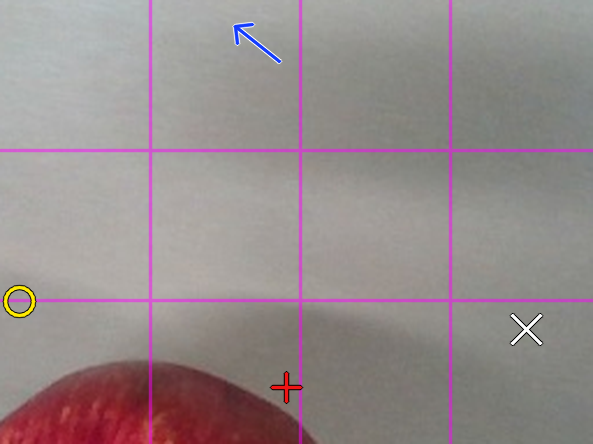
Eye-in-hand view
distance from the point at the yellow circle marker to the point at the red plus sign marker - 69 millimetres
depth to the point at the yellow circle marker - 217 millimetres
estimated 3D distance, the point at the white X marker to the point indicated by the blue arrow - 99 millimetres
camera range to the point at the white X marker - 219 millimetres
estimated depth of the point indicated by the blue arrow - 205 millimetres
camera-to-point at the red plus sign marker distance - 221 millimetres
